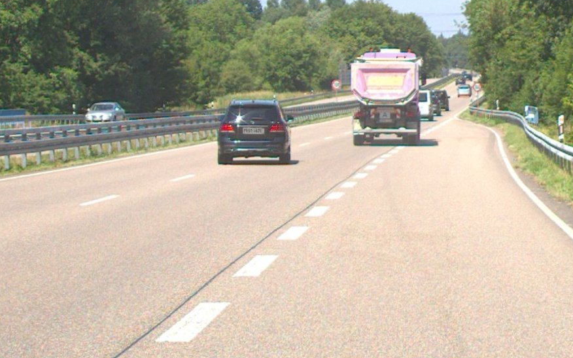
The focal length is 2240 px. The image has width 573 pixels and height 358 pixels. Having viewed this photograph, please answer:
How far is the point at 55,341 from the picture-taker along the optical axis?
15.3 meters

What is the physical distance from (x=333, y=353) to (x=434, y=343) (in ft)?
3.45

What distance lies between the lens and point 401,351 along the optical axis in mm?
14664

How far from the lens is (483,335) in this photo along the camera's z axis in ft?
51.9

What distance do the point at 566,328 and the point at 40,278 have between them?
6.56 m

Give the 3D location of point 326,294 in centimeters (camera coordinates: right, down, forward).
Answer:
(34, 97, 1908)

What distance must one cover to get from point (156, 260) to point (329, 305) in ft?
18.2

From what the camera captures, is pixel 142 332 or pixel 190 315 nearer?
pixel 142 332

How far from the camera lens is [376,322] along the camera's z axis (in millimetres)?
16693

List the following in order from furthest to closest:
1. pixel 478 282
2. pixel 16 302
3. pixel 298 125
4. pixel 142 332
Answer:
pixel 298 125, pixel 478 282, pixel 16 302, pixel 142 332

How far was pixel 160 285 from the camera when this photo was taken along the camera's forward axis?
20146 millimetres

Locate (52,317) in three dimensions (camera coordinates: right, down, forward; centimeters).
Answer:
(-176, 103, 1706)

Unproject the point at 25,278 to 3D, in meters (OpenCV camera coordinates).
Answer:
(-2.45, 0.92, 21.13)

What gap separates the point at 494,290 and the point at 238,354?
5505mm

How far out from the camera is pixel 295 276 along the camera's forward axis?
69.7 feet

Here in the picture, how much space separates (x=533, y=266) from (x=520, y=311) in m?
4.99

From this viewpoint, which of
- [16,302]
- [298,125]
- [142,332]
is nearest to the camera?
[142,332]

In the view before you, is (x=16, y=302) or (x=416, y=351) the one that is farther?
(x=16, y=302)

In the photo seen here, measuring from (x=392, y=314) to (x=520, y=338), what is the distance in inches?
78.1

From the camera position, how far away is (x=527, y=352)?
47.8ft

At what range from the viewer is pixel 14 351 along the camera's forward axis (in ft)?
48.1

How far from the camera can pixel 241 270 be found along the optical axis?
21.9 m

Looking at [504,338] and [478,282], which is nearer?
[504,338]
